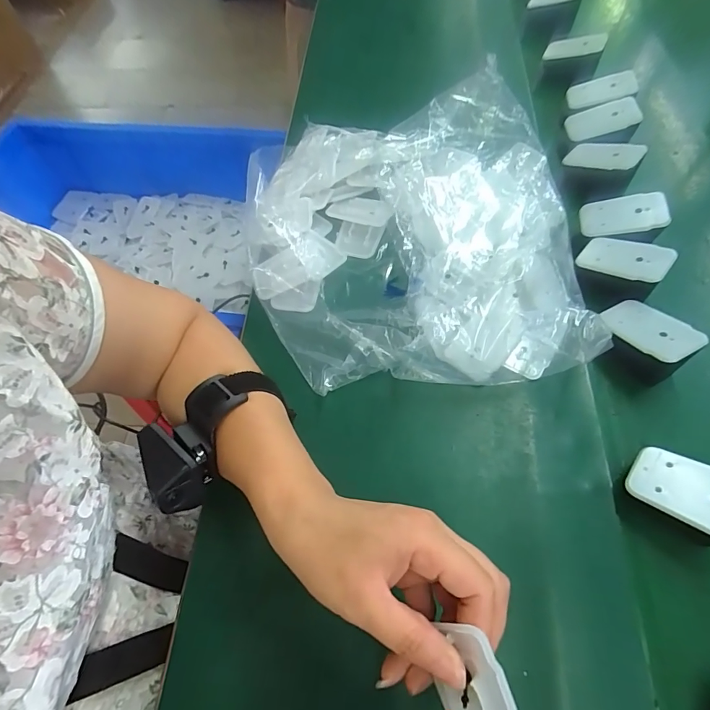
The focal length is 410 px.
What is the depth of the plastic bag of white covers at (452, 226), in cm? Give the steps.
Opposite edges: (488, 55), (596, 355)
Real span ≈ 28.6 cm
Apparent span = √((596 - 488)² + (355 - 55)²) = 319 px
Depth = focal length · real span / apparent span = 410 · 28.6 / 319 = 36.8 cm
